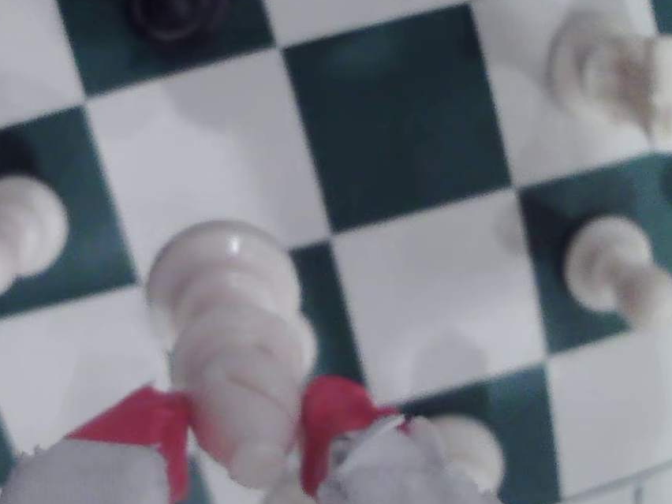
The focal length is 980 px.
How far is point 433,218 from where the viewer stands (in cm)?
18.9

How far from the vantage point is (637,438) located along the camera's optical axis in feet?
0.680

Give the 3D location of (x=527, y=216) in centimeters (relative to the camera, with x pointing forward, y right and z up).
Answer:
(19.0, 3.8, 0.7)

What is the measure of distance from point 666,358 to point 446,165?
2.70 inches

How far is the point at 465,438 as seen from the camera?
0.197 m

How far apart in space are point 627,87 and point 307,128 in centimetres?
6.1

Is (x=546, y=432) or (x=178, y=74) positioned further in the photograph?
(x=546, y=432)

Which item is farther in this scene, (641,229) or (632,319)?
(641,229)

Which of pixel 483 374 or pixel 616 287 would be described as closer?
pixel 616 287

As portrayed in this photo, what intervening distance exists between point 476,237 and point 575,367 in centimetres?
3.8

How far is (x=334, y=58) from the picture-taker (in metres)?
0.179

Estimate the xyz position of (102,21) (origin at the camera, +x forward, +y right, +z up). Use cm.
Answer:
(17.3, -4.3, 4.3)

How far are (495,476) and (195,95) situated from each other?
100 mm

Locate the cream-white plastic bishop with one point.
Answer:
(229, 324)

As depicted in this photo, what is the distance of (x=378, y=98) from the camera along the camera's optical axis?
0.596ft

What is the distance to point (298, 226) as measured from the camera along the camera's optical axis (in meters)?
0.187

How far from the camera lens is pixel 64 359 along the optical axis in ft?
0.625

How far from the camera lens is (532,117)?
0.185m
